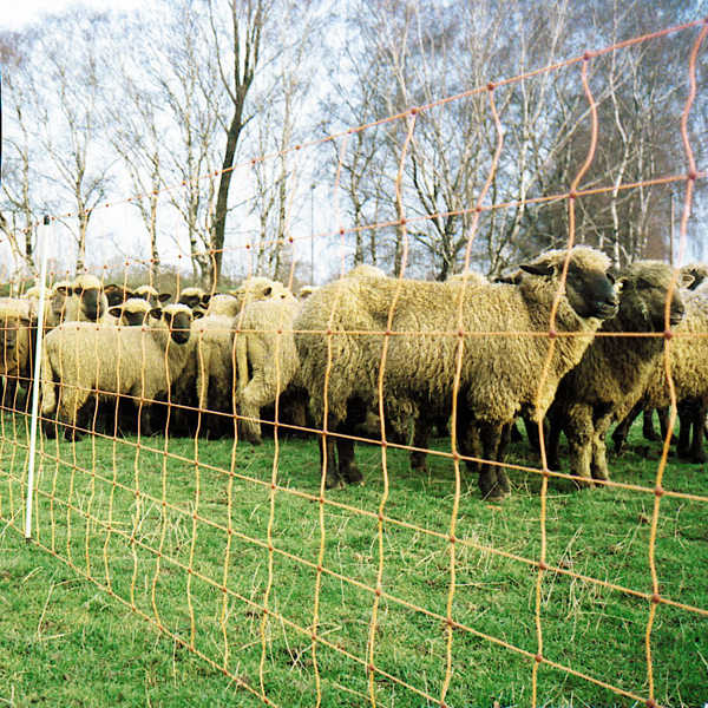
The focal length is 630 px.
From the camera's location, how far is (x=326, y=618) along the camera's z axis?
2.79 metres

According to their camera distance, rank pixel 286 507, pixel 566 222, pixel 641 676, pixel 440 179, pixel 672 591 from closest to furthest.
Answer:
pixel 641 676, pixel 672 591, pixel 286 507, pixel 440 179, pixel 566 222

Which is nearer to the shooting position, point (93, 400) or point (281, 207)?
point (93, 400)

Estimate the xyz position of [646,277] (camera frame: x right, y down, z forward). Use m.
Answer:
(2.31, -0.60, 4.95)

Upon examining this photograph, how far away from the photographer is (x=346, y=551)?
3590 mm

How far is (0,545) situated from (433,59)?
45.3 feet

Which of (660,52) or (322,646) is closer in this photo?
(322,646)

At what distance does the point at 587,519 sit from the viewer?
4.26 metres

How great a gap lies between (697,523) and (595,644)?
2045 mm

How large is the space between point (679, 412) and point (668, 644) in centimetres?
422

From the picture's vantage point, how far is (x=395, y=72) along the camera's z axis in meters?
14.5

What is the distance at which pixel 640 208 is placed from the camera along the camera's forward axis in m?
18.3

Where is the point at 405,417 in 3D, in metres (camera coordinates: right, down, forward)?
(0.42, 0.52, 5.16)

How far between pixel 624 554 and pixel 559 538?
1.33 ft

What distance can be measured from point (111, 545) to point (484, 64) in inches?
522

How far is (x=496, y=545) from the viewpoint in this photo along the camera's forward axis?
3.73 meters

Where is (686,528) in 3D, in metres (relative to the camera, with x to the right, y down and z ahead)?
(2.17, 1.14, 4.09)

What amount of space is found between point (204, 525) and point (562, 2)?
14.4 m

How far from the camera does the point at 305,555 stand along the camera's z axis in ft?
11.5

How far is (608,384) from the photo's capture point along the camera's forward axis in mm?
5105

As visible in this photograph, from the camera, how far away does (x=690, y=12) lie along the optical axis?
15.9 meters

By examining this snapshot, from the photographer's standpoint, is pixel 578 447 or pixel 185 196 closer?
pixel 578 447

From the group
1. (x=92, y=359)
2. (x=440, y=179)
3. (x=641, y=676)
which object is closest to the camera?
(x=641, y=676)
